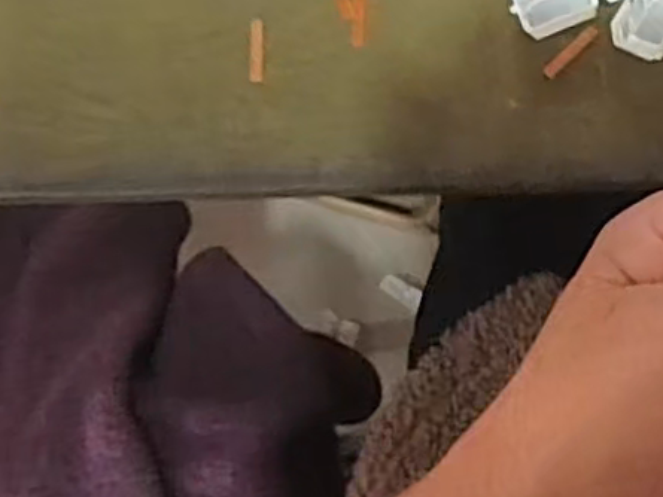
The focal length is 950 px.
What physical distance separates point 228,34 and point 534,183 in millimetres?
118

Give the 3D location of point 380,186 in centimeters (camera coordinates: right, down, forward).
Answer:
(1.7, -2.1, 31.6)

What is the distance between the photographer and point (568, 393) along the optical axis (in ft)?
0.75

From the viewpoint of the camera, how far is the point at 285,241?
1.07 metres

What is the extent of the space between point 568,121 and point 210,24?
129 millimetres

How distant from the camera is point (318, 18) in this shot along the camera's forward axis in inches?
12.90

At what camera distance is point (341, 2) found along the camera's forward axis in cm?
32.5

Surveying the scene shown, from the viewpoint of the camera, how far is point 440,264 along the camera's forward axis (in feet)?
1.69

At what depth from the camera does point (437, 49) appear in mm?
311

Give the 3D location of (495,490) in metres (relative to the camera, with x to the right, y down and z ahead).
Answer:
(0.041, 0.058, 0.237)

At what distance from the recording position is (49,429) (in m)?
0.52

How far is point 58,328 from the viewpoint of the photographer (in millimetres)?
604

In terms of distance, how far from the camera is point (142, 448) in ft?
1.72

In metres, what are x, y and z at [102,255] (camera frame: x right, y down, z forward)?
(-0.130, 0.000, 0.637)

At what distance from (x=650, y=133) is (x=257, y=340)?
1.016 ft

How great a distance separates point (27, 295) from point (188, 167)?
0.30m
